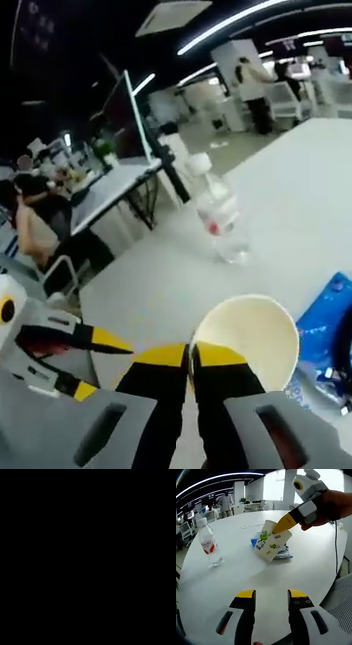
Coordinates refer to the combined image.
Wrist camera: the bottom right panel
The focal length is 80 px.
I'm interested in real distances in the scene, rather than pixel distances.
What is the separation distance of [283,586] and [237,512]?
334.1 cm

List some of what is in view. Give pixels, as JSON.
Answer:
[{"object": "clear plastic water bottle", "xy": [209, 544]}]

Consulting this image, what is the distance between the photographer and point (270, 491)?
3.05m

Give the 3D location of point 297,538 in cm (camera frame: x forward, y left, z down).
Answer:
(40.1, -18.6, -10.4)

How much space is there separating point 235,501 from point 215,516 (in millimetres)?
3523

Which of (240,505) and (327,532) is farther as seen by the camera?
(240,505)

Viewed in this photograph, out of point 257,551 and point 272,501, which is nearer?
point 257,551

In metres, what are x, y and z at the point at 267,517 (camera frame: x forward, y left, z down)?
(0.712, -0.032, -0.394)

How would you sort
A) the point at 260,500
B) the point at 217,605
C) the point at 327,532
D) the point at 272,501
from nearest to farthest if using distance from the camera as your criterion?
the point at 217,605
the point at 327,532
the point at 260,500
the point at 272,501

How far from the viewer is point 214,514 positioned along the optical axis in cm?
167.5

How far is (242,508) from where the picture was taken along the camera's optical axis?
270.9 centimetres

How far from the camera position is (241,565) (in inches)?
10.28

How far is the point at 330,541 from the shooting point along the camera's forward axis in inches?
16.07

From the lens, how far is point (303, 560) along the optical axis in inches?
10.82

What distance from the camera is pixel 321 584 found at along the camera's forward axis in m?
0.19

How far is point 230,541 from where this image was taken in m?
0.38

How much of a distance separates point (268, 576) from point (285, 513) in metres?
1.05

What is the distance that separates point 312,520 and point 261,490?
17.395ft
